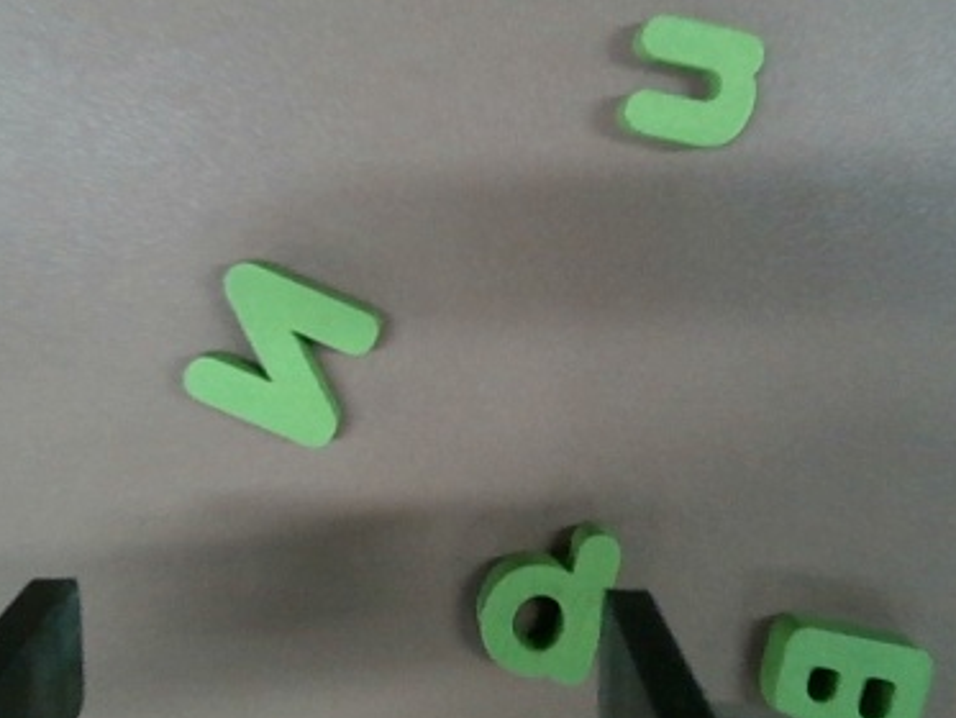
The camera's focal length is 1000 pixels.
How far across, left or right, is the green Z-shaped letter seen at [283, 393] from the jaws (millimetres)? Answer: Left 13 millimetres.
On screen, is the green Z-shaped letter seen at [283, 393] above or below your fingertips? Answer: Above.
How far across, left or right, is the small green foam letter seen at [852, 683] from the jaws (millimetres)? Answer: Right 102 millimetres.
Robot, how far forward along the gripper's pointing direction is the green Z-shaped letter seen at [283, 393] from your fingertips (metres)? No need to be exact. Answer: 0.03 metres.
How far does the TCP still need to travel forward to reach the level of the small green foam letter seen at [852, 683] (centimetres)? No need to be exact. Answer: 3 centimetres.
